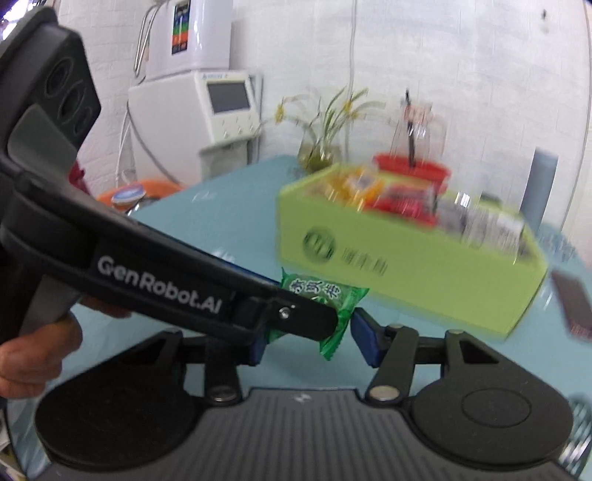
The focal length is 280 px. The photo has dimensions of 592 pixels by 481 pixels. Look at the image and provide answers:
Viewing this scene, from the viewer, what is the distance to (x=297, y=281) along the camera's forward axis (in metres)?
0.143

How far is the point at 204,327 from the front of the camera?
6.8 centimetres

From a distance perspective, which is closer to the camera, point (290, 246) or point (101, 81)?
point (290, 246)

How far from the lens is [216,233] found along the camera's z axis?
0.387 m

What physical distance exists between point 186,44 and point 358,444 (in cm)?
87.5

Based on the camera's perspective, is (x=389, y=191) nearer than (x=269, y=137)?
Yes

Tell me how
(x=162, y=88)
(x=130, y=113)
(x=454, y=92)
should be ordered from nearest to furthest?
(x=454, y=92) < (x=162, y=88) < (x=130, y=113)

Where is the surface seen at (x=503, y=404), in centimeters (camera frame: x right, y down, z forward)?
(4.5, 3.6, 4.3)

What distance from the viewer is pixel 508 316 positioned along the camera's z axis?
0.685 ft

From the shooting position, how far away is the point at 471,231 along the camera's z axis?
0.794 ft

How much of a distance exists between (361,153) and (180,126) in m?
0.522

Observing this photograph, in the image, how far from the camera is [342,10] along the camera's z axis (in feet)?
1.792

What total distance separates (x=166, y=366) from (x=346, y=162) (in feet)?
2.529

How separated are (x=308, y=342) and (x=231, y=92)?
2.409 feet

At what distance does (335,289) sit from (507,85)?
0.707m

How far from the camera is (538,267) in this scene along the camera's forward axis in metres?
0.177

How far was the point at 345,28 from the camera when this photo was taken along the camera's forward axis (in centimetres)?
57.2

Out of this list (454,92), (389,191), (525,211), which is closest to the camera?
(389,191)

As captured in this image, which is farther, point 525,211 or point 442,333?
point 525,211

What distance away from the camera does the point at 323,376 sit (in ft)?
0.655

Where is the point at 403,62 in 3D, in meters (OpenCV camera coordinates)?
(0.249, -0.471, 0.557)

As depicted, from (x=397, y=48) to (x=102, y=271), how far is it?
767 millimetres

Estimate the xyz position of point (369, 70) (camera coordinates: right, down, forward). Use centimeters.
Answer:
(16.9, -46.7, 60.7)
